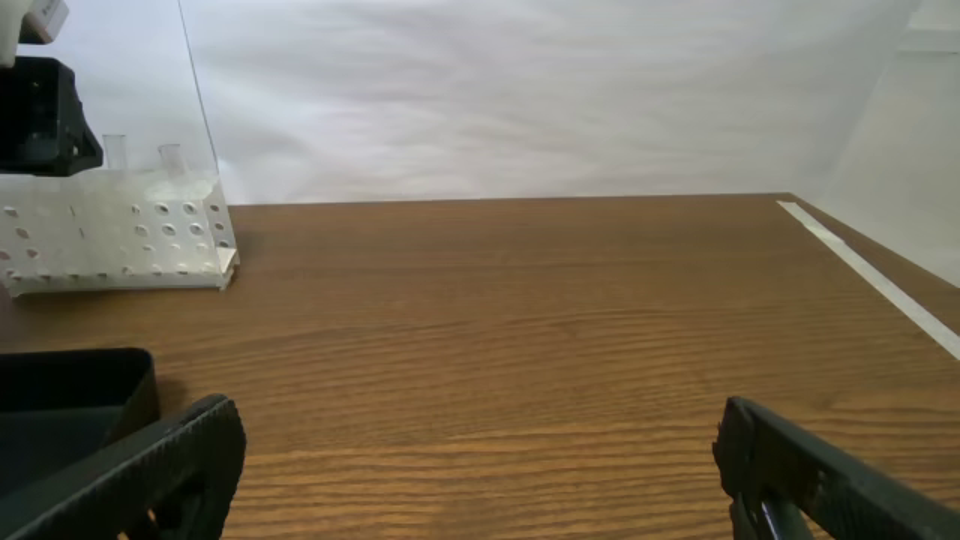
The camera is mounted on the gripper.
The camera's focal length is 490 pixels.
(1) How much approach distance remains between the fingertips and the white rack located at (114, 227)?
Solution: About 271 mm
(2) Fingertips: closer than 600 mm to the black tray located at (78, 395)? (Y/N)
Solution: Y
(3) In order to align with the white rack located at (114, 227), should the arm translate left or right?
Solution: Left
